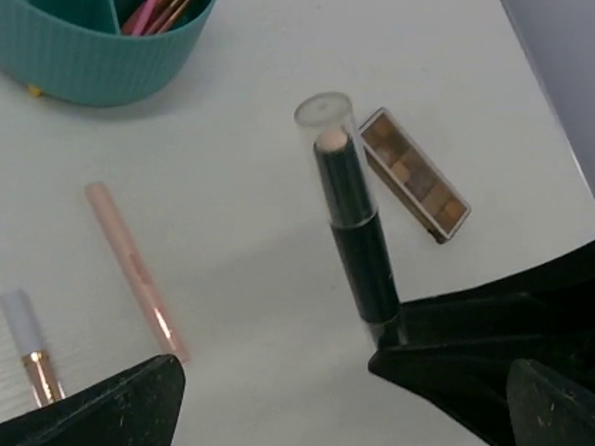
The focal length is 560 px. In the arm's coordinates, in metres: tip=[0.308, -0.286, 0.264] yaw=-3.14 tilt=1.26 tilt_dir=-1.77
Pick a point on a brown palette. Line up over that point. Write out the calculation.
Brown palette: pixel (413, 173)
Going straight down, the gripper lands at: (145, 435)
Error right in the picture ≈ 0.203 m
Error up in the picture ≈ 0.245 m
Picture right, in the arm's axes = (cos(yaw), sin(yaw)) = (cos(-3.14), sin(-3.14)) = (-1.000, -0.002)
Picture up, in the arm's axes = (-sin(yaw), cos(yaw)) = (0.002, -1.000)
Move = error right × picture right + error up × picture up = 0.203 × (-1.000, -0.002) + 0.245 × (0.002, -1.000) = (-0.203, -0.245) m
Target = tip + move = (0.308, -0.286) + (-0.203, -0.245) = (0.105, -0.531) m
Distance to move = √((-0.203)² + (-0.245)²) = 0.318 m
Lined up before moving (within 0.02 m)? 0.318 ≥ 0.02, so no
